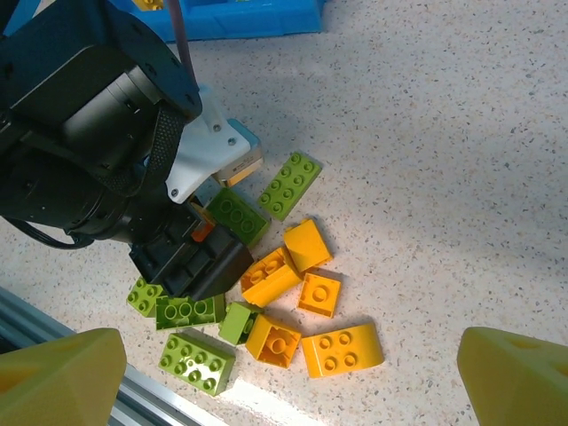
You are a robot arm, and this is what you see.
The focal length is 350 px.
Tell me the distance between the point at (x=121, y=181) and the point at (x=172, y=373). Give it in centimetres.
Close to 20.3 cm.
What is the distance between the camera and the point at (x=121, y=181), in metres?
0.186 m or so.
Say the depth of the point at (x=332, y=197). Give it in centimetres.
32.5 cm or so.
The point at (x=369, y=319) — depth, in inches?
Estimated at 11.4 in.
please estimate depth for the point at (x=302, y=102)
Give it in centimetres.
It's 36.1 cm away.
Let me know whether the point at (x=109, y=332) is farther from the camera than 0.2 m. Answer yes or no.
no
